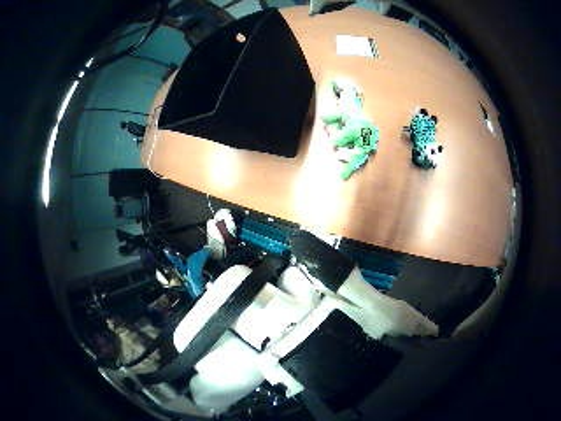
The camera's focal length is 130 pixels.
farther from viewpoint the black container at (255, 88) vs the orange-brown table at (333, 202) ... the orange-brown table
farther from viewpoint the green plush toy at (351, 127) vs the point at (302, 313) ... the green plush toy at (351, 127)
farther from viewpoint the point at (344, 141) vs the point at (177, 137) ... the point at (177, 137)
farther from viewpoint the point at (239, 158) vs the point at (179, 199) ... the point at (179, 199)
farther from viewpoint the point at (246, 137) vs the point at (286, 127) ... the point at (286, 127)
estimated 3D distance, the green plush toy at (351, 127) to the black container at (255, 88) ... 21.3 cm
